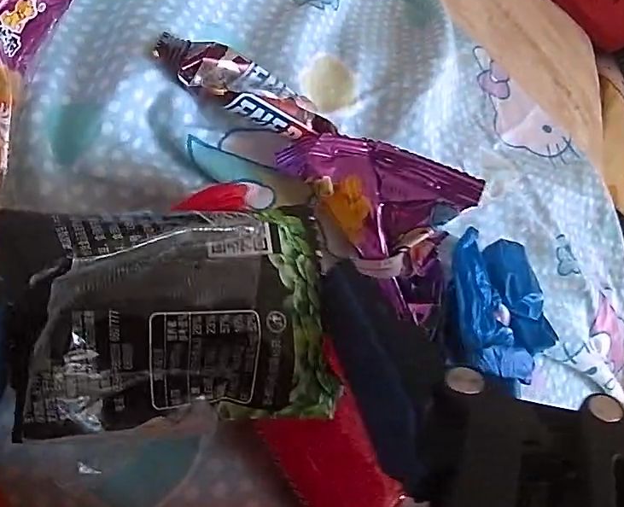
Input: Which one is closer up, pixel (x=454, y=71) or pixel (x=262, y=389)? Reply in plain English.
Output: Between pixel (x=454, y=71) and pixel (x=262, y=389), the lens is nearest to pixel (x=262, y=389).
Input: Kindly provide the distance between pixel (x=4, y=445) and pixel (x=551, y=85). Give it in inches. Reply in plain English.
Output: The 3D distance between pixel (x=4, y=445) and pixel (x=551, y=85) comes to 18.5 in.
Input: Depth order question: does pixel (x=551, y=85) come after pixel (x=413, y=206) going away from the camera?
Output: yep
